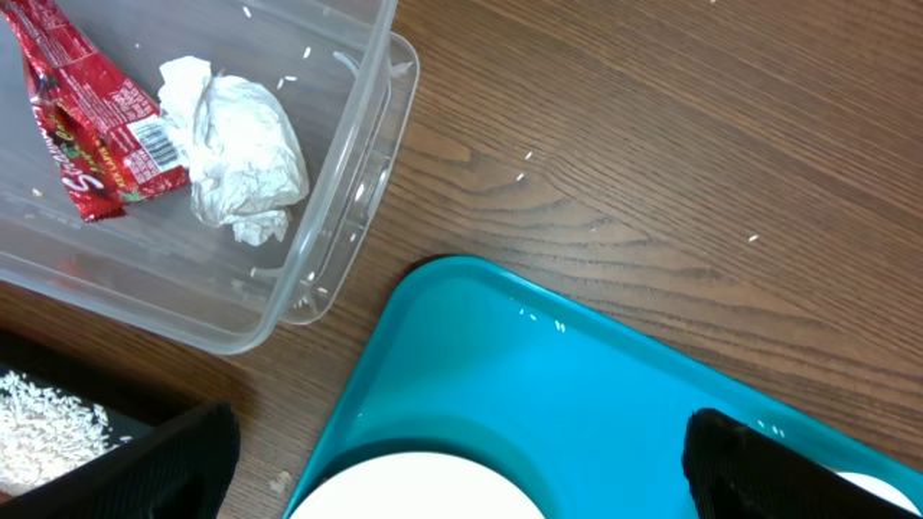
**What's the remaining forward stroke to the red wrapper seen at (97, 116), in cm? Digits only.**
17.7

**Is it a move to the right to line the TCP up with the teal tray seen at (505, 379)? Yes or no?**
Yes

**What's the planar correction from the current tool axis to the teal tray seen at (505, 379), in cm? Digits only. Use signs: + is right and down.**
(2.8, 13.2)

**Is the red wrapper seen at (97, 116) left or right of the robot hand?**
left

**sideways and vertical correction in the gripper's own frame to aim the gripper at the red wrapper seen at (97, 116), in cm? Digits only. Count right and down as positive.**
(-18.9, -3.4)

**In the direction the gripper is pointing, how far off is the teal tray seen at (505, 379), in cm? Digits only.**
17.0

